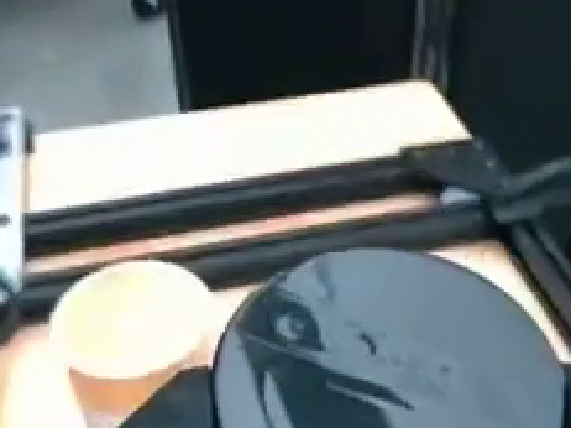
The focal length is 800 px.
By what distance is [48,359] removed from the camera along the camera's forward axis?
42.6 centimetres

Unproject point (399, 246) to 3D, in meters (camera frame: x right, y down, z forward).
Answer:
(0.068, 0.020, 0.476)

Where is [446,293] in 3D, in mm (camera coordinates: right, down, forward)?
(22, 11, 106)

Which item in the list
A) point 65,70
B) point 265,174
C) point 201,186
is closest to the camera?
point 201,186

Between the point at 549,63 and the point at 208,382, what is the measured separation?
117.7 cm

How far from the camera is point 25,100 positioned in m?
2.238

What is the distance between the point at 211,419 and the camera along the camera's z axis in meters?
0.095

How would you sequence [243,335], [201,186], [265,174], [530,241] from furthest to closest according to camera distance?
[265,174]
[201,186]
[530,241]
[243,335]

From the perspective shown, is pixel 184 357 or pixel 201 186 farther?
pixel 201 186

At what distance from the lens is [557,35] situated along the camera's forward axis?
115.9 centimetres

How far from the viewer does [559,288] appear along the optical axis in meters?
0.438

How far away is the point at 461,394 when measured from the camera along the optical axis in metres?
0.095

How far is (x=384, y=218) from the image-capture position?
48.4 centimetres

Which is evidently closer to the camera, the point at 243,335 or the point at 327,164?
the point at 243,335

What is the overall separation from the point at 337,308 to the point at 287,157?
45.8cm

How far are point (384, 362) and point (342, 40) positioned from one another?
47.42 inches

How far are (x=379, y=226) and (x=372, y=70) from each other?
81.9 centimetres

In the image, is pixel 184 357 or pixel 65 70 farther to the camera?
pixel 65 70

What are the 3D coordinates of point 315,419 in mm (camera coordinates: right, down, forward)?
(4, 24, 93)

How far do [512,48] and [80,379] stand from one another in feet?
3.299

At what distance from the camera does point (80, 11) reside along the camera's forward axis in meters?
2.653

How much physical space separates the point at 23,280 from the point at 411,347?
0.381 m

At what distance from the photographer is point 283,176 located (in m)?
0.516
